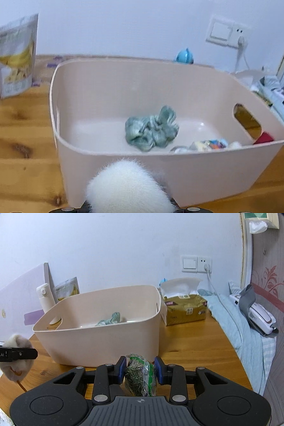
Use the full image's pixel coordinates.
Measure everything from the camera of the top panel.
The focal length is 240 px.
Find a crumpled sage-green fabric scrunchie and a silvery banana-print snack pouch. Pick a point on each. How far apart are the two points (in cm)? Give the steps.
Crumpled sage-green fabric scrunchie: pixel (151, 130), depth: about 38.2 cm
Silvery banana-print snack pouch: pixel (17, 55), depth: about 41.1 cm
Difference in the image plane: about 29.8 cm
Depth difference = 41.1 - 38.2 = 2.9 cm
Distance = sqrt(difference in the image plane^2 + depth difference^2) = sqrt(29.8^2 + 2.9^2) = 29.9 cm
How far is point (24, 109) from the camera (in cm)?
42.1
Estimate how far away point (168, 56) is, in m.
0.724
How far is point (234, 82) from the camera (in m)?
0.383
